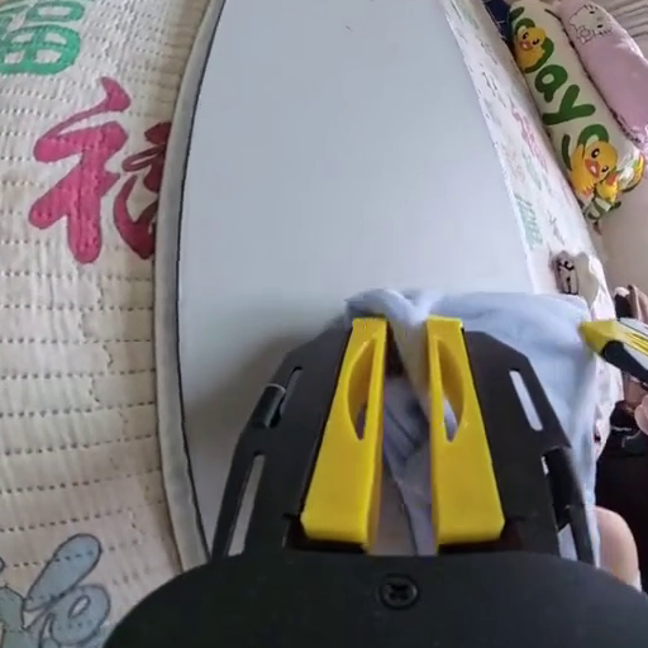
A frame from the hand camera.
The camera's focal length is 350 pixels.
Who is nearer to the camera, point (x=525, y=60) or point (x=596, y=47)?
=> Point (x=596, y=47)
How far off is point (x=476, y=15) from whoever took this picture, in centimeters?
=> 87.9 cm
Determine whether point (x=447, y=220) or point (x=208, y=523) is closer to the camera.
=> Point (x=208, y=523)
